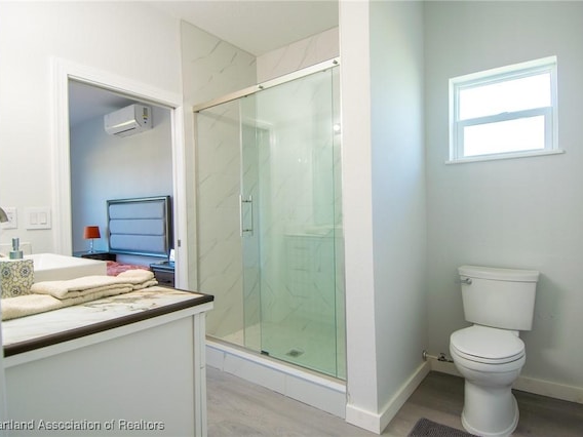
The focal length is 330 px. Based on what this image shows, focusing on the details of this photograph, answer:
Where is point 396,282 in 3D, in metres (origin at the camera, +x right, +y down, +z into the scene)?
(0.61, 0.37, 1.88)

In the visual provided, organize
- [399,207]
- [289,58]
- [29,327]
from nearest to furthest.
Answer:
[29,327] < [399,207] < [289,58]

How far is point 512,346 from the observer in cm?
161

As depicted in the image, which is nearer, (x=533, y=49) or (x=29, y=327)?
(x=29, y=327)

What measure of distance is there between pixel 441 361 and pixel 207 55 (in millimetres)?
3010

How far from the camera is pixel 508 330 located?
187cm

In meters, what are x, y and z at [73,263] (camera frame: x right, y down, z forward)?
(-0.91, 0.19, 1.42)

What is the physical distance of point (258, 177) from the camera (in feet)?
8.96

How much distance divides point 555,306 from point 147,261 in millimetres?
4204

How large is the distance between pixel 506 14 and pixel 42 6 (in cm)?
277

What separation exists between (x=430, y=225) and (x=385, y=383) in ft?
3.70

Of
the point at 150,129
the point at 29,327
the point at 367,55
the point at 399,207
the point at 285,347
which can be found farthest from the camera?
the point at 150,129

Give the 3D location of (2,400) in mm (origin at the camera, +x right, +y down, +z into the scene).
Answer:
(-454, 287, 542)

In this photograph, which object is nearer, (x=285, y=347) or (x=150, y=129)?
(x=285, y=347)

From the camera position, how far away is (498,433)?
1.59 m

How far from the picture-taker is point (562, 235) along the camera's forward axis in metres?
1.87

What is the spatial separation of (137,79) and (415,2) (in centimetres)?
197

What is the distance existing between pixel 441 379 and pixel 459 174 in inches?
54.3

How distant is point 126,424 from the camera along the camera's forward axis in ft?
3.06

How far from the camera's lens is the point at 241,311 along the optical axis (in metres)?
3.01

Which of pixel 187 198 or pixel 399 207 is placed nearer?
pixel 399 207

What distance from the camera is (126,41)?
2.31m

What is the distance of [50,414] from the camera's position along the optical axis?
31.5 inches
